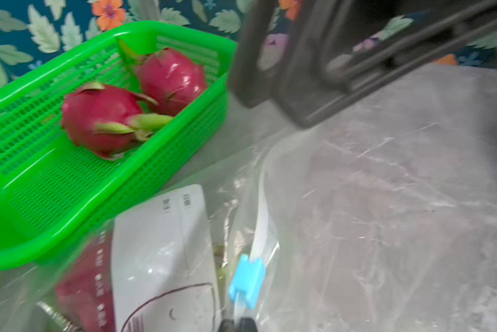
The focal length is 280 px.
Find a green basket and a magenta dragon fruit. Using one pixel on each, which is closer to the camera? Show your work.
Green basket: at (9, 192), depth ≈ 40.2 cm
Magenta dragon fruit: at (105, 121), depth ≈ 36.2 cm
Comparison: 36.2 < 40.2
Answer: magenta dragon fruit
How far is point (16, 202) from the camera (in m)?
0.392
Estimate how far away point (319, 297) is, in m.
0.277
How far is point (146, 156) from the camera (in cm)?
29.0
